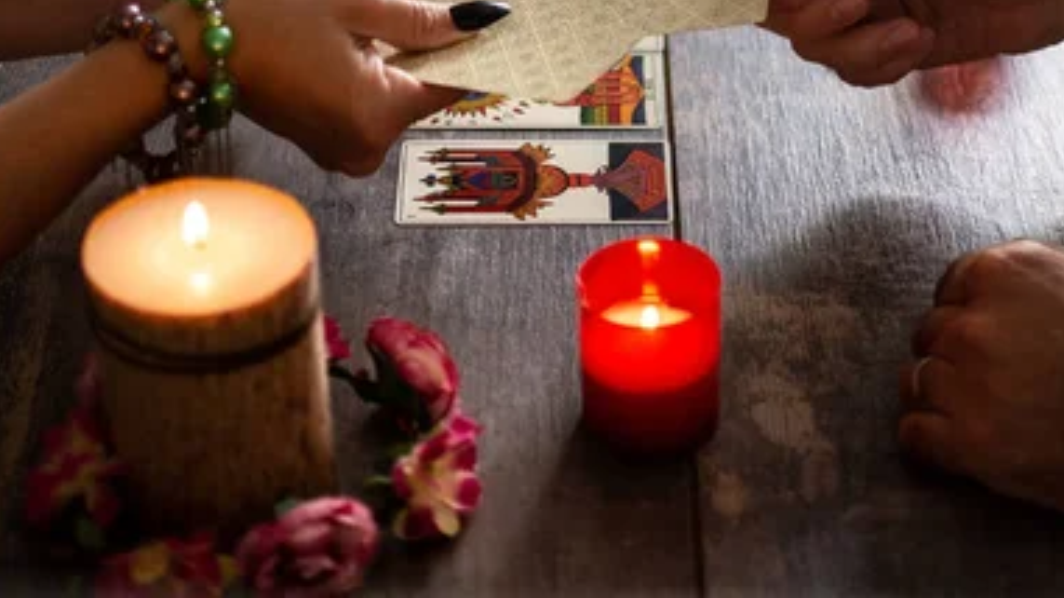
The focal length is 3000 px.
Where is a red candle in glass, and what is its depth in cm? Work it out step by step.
Location: (649, 345)
Opposite edges: (646, 238), (657, 454)
Size in the image = √((657 - 646)² + (454 - 238)²) = 216 px
Real size ≈ 7.8 cm
Depth = focal length · real size / size in the image = 3000 · 7.8 / 216 = 108.3 cm
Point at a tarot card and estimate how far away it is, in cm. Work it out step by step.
Location: (534, 183)
Opposite edges: (397, 183), (668, 180)
Size in the image = √((668 - 397)² + (183 - 180)²) = 271 px
Real size ≈ 11.2 cm
Depth = focal length · real size / size in the image = 3000 · 11.2 / 271 = 124.0 cm
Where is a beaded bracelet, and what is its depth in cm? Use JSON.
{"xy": [180, 85], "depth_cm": 116.8}
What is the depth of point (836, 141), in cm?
127.6
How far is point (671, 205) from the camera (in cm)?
123.3
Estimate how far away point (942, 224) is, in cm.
121.9
